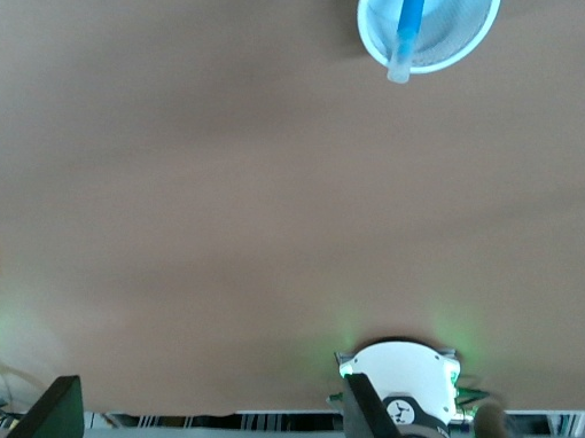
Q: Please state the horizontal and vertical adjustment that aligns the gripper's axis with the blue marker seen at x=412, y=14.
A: Right by 13.6 cm, up by 19.0 cm.
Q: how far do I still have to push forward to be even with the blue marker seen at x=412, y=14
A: 17.9 cm.
